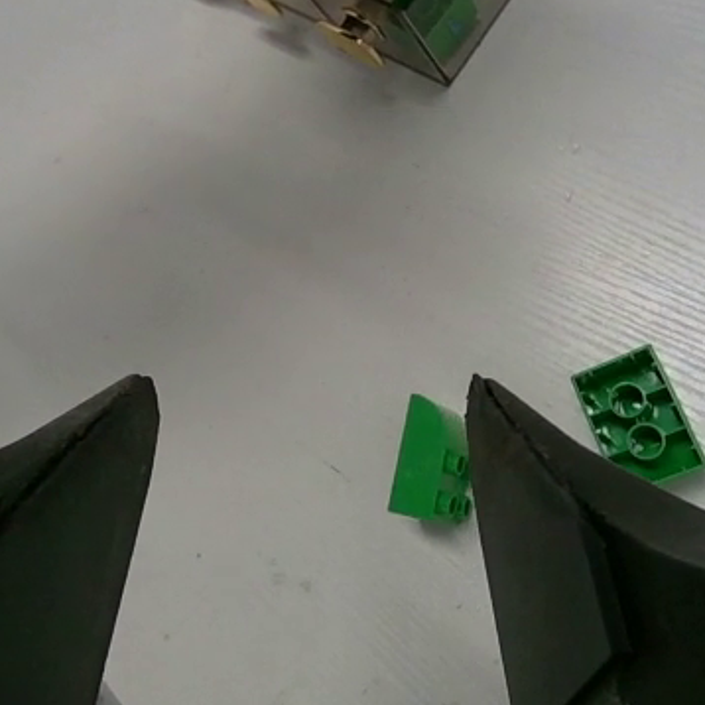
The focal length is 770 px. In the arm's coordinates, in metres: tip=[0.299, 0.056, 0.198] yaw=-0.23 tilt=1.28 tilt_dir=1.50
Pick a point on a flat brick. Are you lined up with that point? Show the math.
Flat brick: pixel (639, 412)
Where the gripper would land, going straight down: (543, 500)
Error right in the image: about 0.042 m
Error up in the image: about 0.026 m
Image right, in the arm's axes = (cos(yaw), sin(yaw)) = (cos(-0.23), sin(-0.23)) = (0.974, -0.228)
Image up, in the arm's axes = (-sin(yaw), cos(yaw)) = (0.228, 0.974)
Move = error right * image right + error up * image up = 0.042 * (0.974, -0.228) + 0.026 * (0.228, 0.974) = (0.047, 0.016) m
New position = tip + move = (0.299, 0.056) + (0.047, 0.016) = (0.346, 0.072) m
Length of the move = sqrt(0.047^2 + 0.016^2) = 0.050 m
Lined up (within 0.02 m)? 0.050 >= 0.02, so no
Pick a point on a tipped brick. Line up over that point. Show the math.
Tipped brick: pixel (428, 461)
Where the gripper would land, going straight down: (543, 500)
Error right in the image: about -0.036 m
Error up in the image: about 0.012 m
Image right, in the arm's axes = (cos(yaw), sin(yaw)) = (cos(-0.23), sin(-0.23)) = (0.974, -0.228)
Image up, in the arm's axes = (-sin(yaw), cos(yaw)) = (0.228, 0.974)
Move = error right * image right + error up * image up = -0.036 * (0.974, -0.228) + 0.012 * (0.228, 0.974) = (-0.032, 0.020) m
New position = tip + move = (0.299, 0.056) + (-0.032, 0.020) = (0.267, 0.076) m
Length of the move = sqrt((-0.032)^2 + 0.020^2) = 0.038 m
Already lined up (within 0.02 m)? 0.038 >= 0.02, so no
